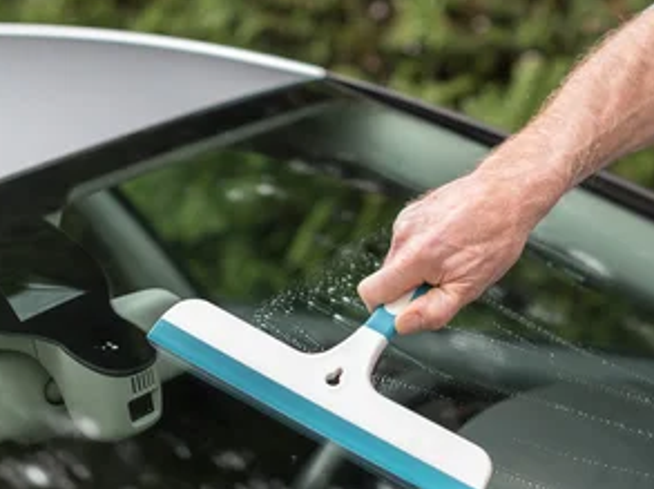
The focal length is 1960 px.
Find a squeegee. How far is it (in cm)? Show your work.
Pixel: (331, 396)
Opposite edges: (166, 315), (487, 476)
Size in the image = sqrt((487 - 166)^2 + (476 - 315)^2) = 359 px
True size ≈ 22.8 cm
Distance from the camera = focal length * true size / size in the image = 1960 * 22.8 / 359 = 124.5 cm
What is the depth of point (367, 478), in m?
1.235
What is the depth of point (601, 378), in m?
1.392
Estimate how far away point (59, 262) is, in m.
1.334
